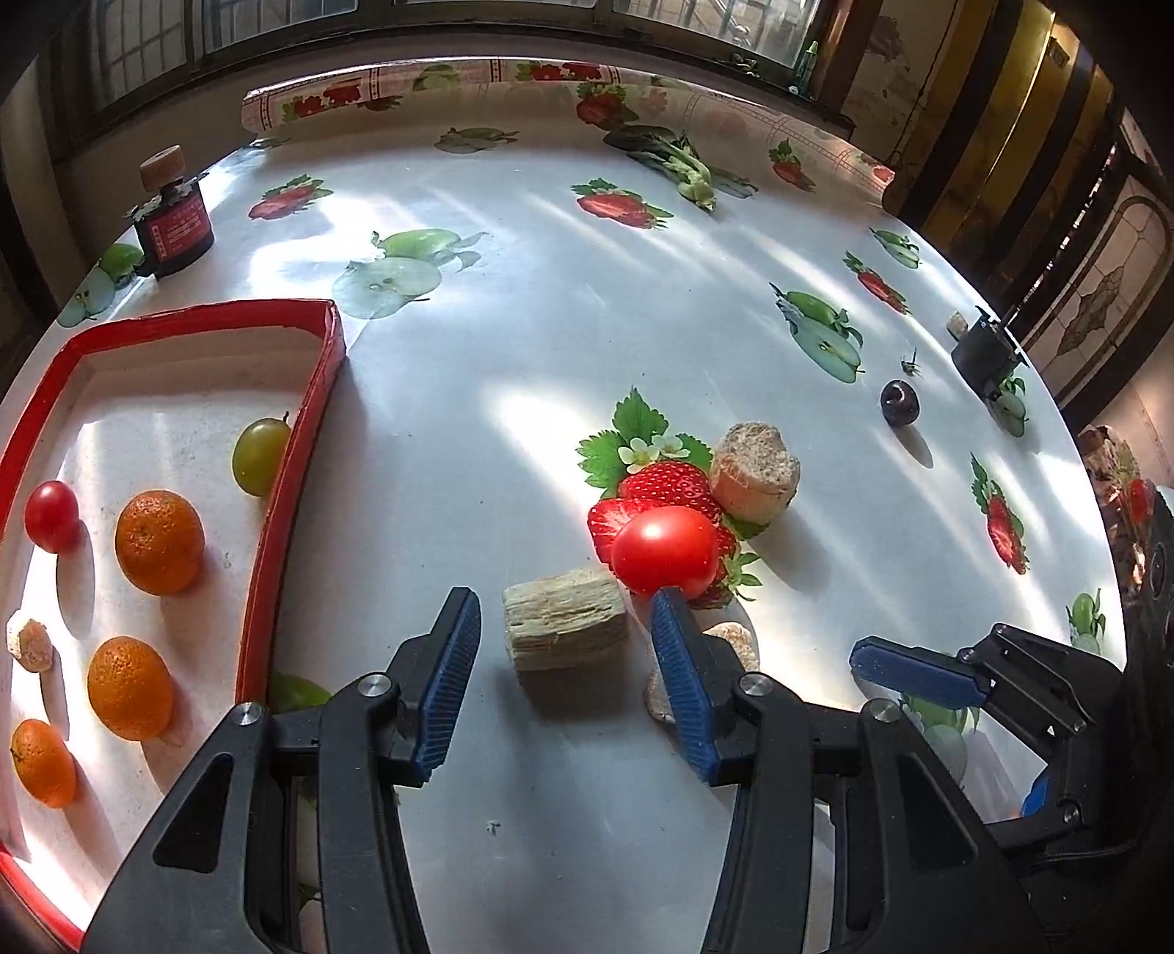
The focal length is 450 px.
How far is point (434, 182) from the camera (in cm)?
28.8
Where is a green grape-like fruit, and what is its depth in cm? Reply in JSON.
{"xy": [258, 448], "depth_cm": 13.0}
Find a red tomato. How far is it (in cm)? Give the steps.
Position in the image: (670, 544)
Edge pixels: (613, 546), (718, 555)
Span in pixels = √((718 - 613)² + (555 - 546)²) = 105 px
Actual span ≈ 3.4 cm
Depth = focal length · actual span / span in pixels = 450 · 3.4 / 105 = 14.6 cm
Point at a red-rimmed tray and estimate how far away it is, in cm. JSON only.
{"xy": [202, 376], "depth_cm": 16.4}
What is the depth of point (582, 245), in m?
0.256
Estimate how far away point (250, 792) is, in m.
0.045
